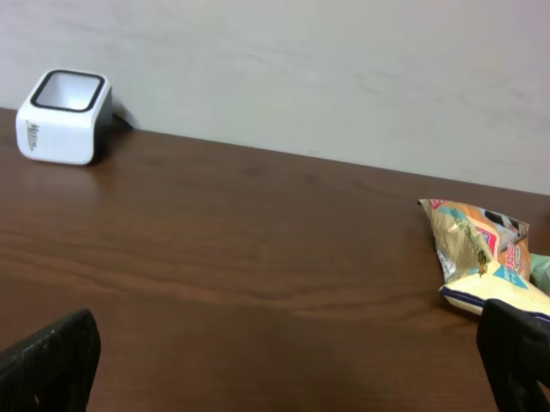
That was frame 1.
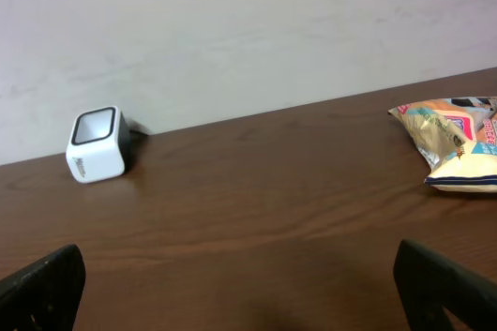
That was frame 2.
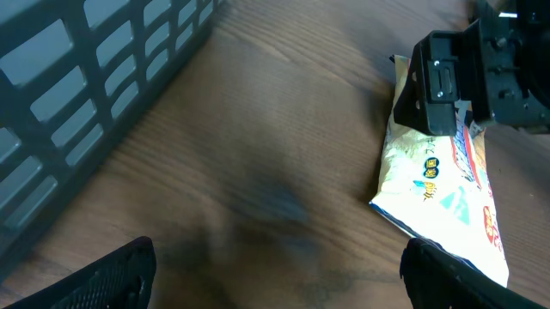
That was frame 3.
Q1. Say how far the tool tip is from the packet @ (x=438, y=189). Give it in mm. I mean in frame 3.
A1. 162 millimeters

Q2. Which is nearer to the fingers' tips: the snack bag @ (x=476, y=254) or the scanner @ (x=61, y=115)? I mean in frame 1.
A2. The snack bag

